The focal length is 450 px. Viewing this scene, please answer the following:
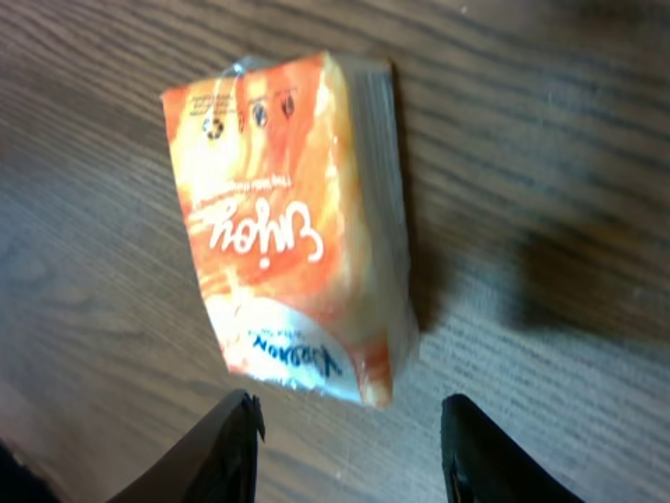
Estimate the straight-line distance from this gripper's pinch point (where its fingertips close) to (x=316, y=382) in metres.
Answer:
0.012

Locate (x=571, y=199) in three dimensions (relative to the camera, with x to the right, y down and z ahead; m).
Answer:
(0.049, -0.011, 0.091)

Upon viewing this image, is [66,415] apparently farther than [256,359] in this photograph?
Yes

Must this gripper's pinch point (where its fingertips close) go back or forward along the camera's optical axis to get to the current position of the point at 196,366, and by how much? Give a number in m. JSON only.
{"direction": "forward", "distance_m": 0.088}

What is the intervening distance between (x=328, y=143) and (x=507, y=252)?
0.049 meters

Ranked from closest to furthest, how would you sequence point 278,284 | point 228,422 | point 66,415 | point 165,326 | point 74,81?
point 228,422, point 278,284, point 74,81, point 165,326, point 66,415

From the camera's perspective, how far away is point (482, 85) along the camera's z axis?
0.093 metres

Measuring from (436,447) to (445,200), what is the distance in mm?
75

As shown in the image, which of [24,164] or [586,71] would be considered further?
[24,164]

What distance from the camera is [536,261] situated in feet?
0.325

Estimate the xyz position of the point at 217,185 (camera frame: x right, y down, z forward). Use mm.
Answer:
(-25, -14, 99)

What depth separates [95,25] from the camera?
0.148 metres

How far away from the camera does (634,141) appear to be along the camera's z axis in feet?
0.269

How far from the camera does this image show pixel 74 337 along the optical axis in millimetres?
230

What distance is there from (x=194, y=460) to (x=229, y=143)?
5.9cm

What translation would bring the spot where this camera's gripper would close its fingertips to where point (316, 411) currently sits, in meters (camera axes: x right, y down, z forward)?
(-0.011, 0.020, 0.060)

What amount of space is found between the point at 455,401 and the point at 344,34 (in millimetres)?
84

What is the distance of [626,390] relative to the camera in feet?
0.320

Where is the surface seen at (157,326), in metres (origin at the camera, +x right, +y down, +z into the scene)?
(-0.072, 0.030, 0.188)

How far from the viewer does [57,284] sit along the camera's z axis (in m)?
0.220

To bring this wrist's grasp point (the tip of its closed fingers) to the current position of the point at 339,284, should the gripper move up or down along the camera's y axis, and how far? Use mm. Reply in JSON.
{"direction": "up", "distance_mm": 28}

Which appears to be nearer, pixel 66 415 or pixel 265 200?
pixel 265 200

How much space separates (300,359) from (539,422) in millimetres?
63

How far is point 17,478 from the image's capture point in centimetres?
33.8

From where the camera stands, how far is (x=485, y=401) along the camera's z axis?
0.118m

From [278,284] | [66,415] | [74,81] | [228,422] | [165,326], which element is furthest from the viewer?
[66,415]
